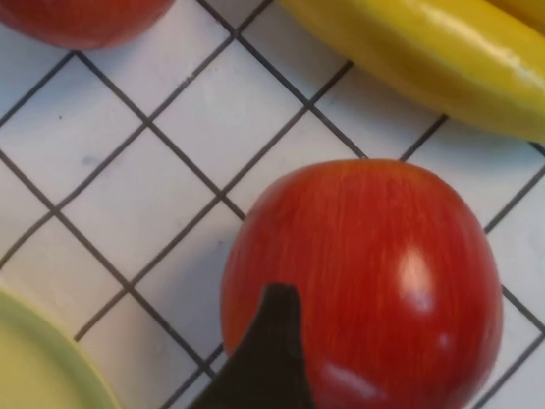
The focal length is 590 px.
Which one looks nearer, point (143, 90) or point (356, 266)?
point (356, 266)

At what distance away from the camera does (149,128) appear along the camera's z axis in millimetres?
212

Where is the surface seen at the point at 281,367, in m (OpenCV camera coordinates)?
(0.001, 0.022, 0.080)

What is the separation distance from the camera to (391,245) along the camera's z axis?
14.1 centimetres

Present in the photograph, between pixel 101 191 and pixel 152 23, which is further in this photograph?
pixel 101 191

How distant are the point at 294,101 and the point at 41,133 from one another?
9.2 cm

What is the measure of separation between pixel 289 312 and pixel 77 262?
133 millimetres

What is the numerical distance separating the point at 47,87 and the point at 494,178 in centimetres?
16.2

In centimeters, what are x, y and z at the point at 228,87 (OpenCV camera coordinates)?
(-1.6, -4.2, 21.2)

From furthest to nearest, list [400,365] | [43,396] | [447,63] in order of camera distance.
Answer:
[43,396]
[447,63]
[400,365]

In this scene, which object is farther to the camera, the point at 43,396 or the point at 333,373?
the point at 43,396

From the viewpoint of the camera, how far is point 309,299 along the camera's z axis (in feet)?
0.457

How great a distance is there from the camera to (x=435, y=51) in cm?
18.1

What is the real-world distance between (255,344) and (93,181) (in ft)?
0.467

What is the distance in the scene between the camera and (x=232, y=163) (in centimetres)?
21.0

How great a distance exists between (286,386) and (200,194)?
14.0 centimetres

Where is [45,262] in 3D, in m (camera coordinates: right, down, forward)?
(-0.080, 0.021, 0.209)

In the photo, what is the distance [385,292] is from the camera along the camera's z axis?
5.42 inches

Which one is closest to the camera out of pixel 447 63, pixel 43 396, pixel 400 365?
pixel 400 365

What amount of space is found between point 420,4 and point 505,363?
0.121 meters

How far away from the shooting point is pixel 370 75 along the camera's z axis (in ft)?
0.702

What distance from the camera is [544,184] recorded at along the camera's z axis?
0.209 metres

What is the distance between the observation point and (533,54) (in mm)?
185
